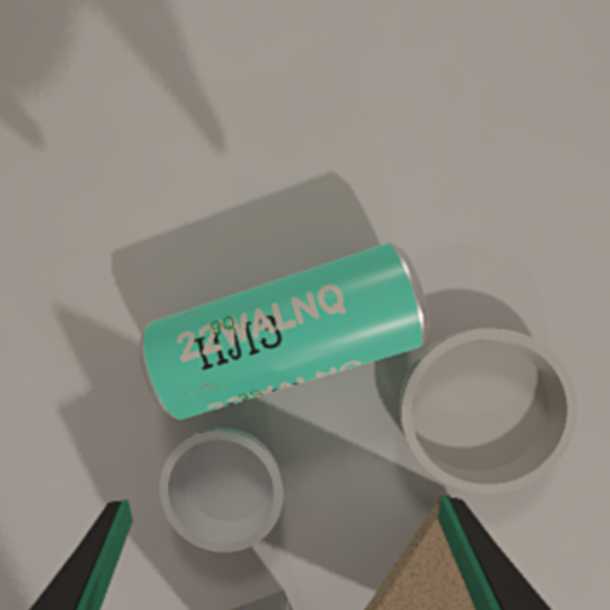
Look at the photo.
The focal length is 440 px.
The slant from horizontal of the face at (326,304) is 17 deg.
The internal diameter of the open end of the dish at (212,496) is 2.3 inches.
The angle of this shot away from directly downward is 1 deg.
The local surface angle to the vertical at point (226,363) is 81 deg.
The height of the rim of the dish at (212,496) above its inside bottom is 0.7 inches.
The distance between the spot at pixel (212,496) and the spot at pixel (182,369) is 3.7 inches.
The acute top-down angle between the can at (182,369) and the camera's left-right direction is 18 deg.
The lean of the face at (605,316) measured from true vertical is 90 deg.
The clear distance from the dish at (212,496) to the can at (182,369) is 0.4 inches.
